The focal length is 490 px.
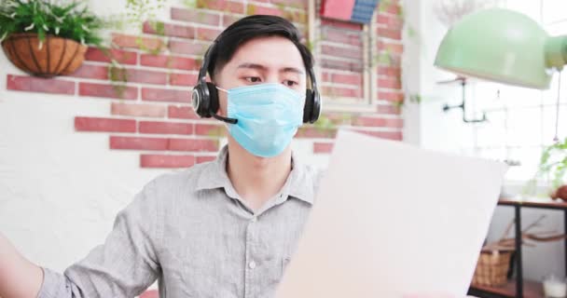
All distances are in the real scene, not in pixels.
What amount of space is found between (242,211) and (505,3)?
2406 millimetres

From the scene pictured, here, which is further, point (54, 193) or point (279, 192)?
point (54, 193)

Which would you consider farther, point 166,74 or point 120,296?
point 166,74

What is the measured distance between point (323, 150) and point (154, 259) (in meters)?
1.48

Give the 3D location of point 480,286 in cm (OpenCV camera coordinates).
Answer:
(100, 70, 247)

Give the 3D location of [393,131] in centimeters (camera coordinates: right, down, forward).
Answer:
(64, -10, 286)

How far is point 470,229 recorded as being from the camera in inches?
26.7

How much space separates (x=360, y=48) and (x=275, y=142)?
5.50 feet

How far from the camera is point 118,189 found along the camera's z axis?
6.65 feet

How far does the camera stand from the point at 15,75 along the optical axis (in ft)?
6.04

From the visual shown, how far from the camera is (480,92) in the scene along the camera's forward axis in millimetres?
2988

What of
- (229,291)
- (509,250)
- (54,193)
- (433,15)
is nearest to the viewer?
(229,291)

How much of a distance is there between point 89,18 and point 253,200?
46.3 inches

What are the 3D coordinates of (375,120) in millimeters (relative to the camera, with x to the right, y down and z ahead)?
(523, -162, 2768)

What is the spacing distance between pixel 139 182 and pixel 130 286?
0.97 meters

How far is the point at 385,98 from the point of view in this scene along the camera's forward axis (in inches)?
111

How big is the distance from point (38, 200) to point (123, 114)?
0.47 metres

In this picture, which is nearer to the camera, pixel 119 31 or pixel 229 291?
pixel 229 291

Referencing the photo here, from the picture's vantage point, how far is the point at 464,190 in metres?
0.67

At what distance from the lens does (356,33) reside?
2.71m

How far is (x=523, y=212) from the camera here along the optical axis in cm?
265

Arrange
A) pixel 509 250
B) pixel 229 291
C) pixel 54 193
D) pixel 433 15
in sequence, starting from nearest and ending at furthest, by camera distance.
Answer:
1. pixel 229 291
2. pixel 54 193
3. pixel 509 250
4. pixel 433 15

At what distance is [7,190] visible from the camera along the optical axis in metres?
1.83
